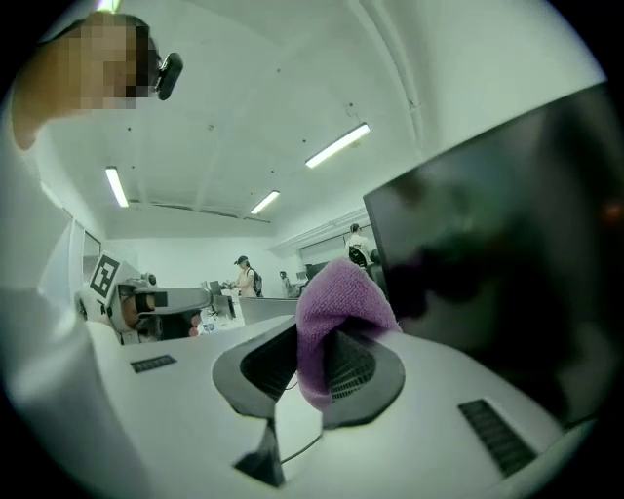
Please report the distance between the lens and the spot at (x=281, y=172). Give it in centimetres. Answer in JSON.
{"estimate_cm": 342.5}
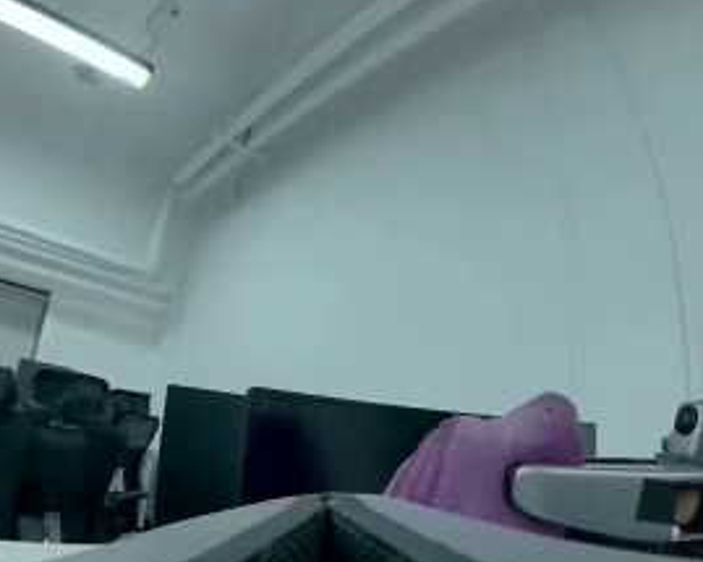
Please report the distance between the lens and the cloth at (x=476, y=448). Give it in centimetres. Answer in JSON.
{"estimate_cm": 18.4}
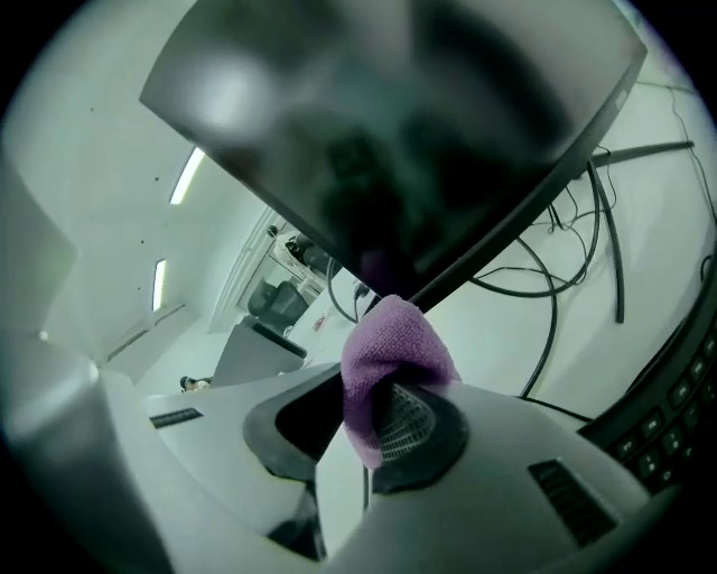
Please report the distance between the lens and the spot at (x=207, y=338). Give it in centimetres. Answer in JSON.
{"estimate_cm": 359.1}
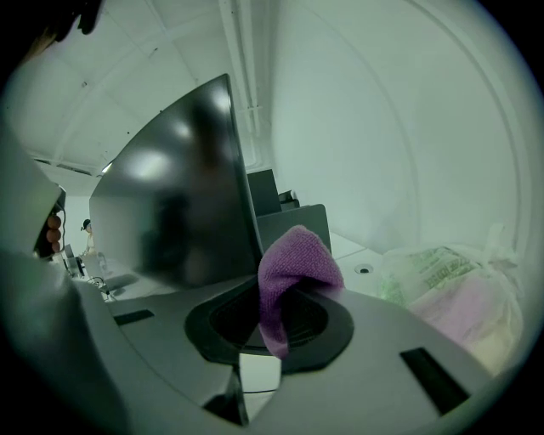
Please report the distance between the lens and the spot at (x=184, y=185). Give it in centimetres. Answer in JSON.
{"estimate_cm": 12.1}
